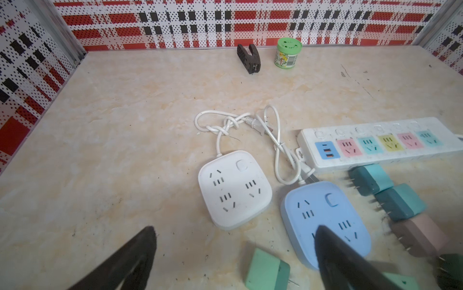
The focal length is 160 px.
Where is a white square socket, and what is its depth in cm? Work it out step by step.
Location: (235, 186)
Opposite edges: (220, 157), (249, 220)
Size in pixels = √((249 - 220)² + (220 - 157)²) = 69 px
Physical size ≈ 9.9 cm
Depth = focal length · physical size / size in pixels = 160 · 9.9 / 69 = 23.0 cm
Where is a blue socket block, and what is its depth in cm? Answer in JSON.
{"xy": [372, 180], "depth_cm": 26.0}
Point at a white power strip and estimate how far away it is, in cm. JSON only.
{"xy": [335, 148], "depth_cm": 28.7}
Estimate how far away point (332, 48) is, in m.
0.553
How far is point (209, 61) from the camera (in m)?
0.479
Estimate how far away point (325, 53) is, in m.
0.531
